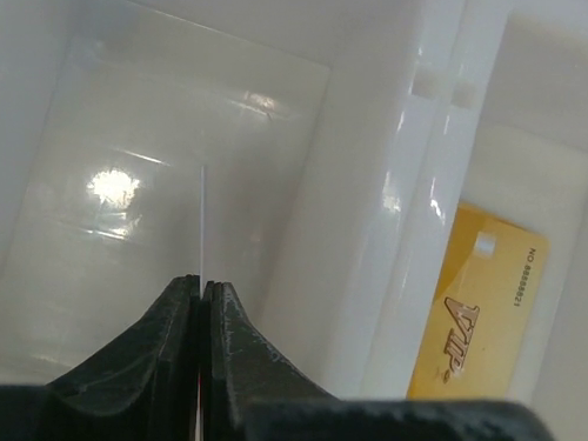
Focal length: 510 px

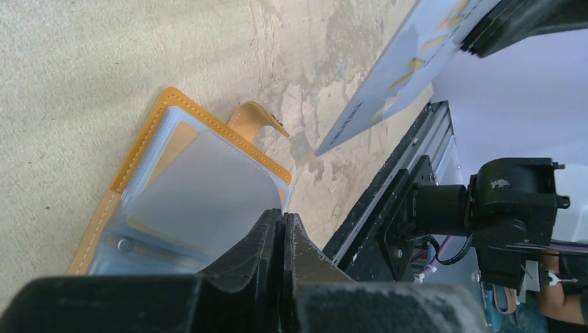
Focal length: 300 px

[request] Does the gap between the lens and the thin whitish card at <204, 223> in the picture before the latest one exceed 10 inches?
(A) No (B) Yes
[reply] (A) No
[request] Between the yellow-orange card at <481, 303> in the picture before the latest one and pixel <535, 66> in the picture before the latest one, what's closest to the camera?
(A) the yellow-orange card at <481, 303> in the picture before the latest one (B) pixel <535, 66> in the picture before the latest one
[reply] (B) pixel <535, 66> in the picture before the latest one
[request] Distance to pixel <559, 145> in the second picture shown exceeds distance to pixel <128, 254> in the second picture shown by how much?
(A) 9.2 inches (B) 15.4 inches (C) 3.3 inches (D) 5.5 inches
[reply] (B) 15.4 inches
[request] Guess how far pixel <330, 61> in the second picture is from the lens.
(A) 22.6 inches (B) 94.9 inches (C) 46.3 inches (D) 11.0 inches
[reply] (D) 11.0 inches
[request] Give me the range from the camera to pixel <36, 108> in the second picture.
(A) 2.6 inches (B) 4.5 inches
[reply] (B) 4.5 inches
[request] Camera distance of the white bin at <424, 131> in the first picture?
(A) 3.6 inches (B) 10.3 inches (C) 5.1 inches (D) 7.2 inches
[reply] (C) 5.1 inches
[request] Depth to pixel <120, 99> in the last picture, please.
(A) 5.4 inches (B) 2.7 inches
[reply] (A) 5.4 inches
